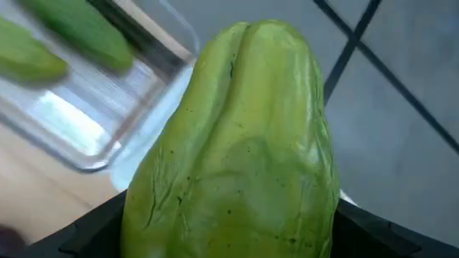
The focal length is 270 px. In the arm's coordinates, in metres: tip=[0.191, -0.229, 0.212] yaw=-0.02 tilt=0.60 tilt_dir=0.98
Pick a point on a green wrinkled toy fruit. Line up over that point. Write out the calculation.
Green wrinkled toy fruit: at (231, 169)
Going straight down, the gripper lands at: (222, 200)
Error right in the picture ≈ -0.016 m (measured parallel to the ground, though from here the point appears right of the landing spot)
Error up in the picture ≈ 0.009 m
Picture right, in the arm's axes = (cos(yaw), sin(yaw)) = (cos(-0.02), sin(-0.02)) = (1.000, -0.020)
Picture up, in the arm's axes = (-sin(yaw), cos(yaw)) = (0.020, 1.000)
Move = error right × picture right + error up × picture up = -0.016 × (1.000, -0.020) + 0.009 × (0.020, 1.000) = (-0.016, 0.009) m
New position = tip + move = (0.191, -0.229) + (-0.016, 0.009) = (0.175, -0.220) m
Length of the move = √((-0.016)² + 0.009²) = 0.018 m
Lined up before the move (within 0.02 m)? 0.018 < 0.02, so yes
